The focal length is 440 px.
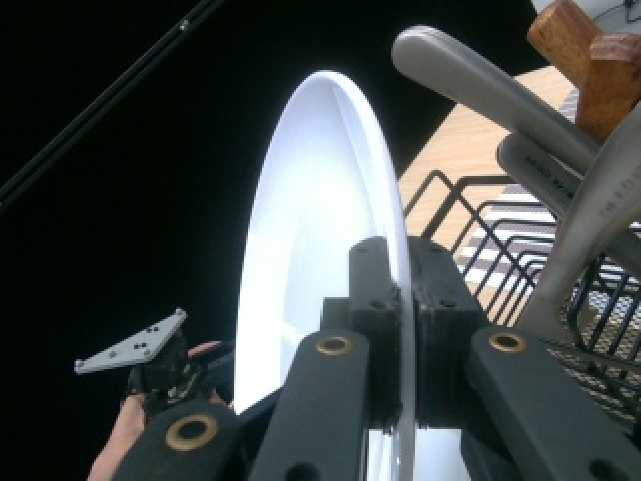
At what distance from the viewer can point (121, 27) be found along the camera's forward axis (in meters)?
1.136

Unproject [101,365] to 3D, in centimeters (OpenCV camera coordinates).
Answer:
(-17.4, 10.0, 36.1)

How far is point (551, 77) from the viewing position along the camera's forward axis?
0.515 metres

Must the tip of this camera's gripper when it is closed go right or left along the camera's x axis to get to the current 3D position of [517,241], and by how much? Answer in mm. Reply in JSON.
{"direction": "right", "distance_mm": 156}

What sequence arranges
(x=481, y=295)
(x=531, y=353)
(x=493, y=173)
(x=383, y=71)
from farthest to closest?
(x=383, y=71) > (x=493, y=173) > (x=481, y=295) > (x=531, y=353)

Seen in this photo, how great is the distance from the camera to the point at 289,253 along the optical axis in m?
0.246

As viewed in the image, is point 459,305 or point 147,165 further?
point 147,165

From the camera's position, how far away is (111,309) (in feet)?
3.889

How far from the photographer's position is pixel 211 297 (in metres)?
1.294

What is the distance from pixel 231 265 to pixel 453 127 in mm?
862

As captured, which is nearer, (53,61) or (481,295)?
(481,295)

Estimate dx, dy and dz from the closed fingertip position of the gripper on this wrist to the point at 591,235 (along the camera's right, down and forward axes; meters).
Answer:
(0.056, -0.008, 0.001)

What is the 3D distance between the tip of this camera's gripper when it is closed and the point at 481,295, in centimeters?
28.0

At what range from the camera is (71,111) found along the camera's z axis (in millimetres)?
1108

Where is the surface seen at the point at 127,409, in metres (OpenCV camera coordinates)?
(-0.161, 0.142, 0.377)

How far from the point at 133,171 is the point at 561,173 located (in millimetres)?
1197

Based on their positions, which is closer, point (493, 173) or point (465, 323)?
point (465, 323)

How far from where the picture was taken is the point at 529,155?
0.416 ft

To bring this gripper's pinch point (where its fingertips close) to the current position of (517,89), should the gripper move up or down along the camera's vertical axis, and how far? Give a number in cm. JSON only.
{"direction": "up", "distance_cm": 5.1}

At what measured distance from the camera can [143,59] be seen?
115.2 cm

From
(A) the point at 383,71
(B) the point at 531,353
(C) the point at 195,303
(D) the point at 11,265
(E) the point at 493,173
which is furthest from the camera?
(A) the point at 383,71

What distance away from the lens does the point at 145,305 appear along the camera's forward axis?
1220mm

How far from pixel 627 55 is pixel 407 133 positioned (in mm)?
1466

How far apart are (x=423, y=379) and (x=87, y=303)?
1254 millimetres

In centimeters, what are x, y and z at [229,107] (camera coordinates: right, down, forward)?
(-25.6, -38.0, 126.3)

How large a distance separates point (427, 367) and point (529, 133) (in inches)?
3.45
